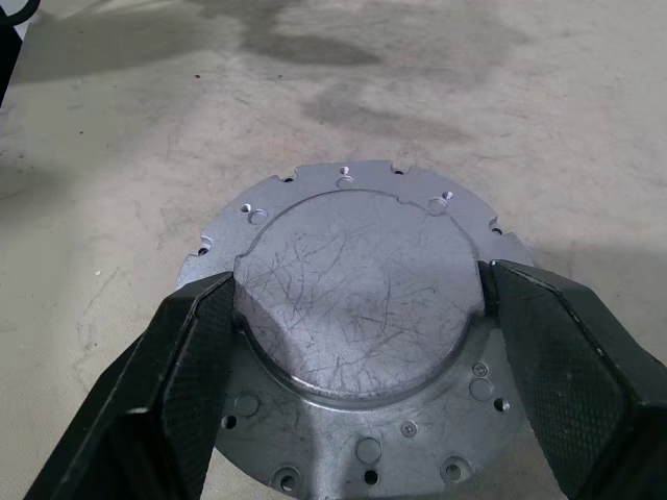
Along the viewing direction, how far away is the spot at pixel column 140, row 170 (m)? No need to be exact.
approximately 0.19 m
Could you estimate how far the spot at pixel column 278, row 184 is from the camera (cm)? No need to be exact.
approximately 12 cm
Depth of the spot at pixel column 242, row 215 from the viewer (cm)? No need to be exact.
approximately 12 cm
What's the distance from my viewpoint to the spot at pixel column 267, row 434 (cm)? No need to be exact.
approximately 8 cm
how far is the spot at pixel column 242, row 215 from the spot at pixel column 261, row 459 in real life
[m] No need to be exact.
approximately 0.06 m
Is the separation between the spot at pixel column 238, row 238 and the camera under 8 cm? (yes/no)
no
